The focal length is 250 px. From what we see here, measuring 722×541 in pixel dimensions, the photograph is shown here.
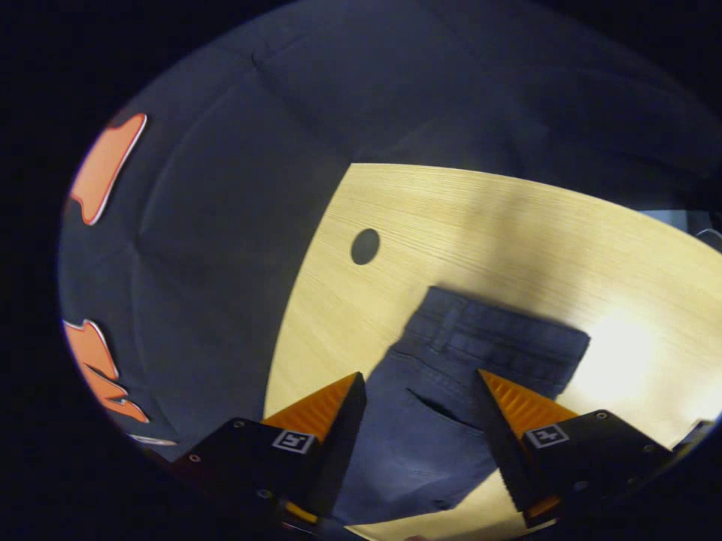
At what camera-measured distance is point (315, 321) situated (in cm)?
37.7

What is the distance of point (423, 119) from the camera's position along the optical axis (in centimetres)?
40.8

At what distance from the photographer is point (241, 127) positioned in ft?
0.83

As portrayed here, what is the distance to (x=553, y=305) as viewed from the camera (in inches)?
6.21

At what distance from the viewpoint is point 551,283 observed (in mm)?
163

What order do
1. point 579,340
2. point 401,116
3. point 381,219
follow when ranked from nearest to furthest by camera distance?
point 579,340, point 381,219, point 401,116

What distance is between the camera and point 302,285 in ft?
1.39

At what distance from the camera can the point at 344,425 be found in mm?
91

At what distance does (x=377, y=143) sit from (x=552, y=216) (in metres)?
0.38

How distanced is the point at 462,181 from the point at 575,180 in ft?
1.62

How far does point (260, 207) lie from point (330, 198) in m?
0.14

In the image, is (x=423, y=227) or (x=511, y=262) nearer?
(x=511, y=262)

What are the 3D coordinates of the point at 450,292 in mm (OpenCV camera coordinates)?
(89, 26, 230)

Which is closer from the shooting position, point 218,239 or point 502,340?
point 502,340

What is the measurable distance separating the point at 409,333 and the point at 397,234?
14.2cm

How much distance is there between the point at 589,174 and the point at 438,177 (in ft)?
1.83

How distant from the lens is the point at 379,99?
342 mm

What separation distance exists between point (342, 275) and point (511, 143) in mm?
574

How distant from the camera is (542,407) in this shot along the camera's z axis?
0.07 metres

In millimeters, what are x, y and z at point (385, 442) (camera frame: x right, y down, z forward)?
(16, 245, 229)

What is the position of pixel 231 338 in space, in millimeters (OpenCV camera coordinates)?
(-244, 135, 380)

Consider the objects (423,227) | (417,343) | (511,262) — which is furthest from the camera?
(423,227)

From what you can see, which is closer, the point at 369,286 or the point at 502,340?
the point at 502,340
